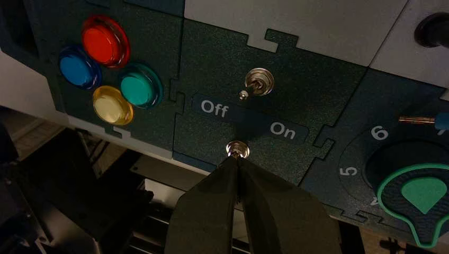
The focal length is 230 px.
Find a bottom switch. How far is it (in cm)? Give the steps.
Pixel: (237, 150)
Opposite edges: (225, 147), (249, 150)
Size in pixels = sqrt((249 - 225)^2 + (150 - 147)^2) = 24 px
Actual size: about 1.7 cm
Distance from the camera = focal length * actual size / size in pixels = 230 * 1.7 / 24 = 16.3 cm
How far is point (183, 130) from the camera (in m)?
0.17
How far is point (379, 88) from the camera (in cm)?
11.7
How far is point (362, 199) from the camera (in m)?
0.16
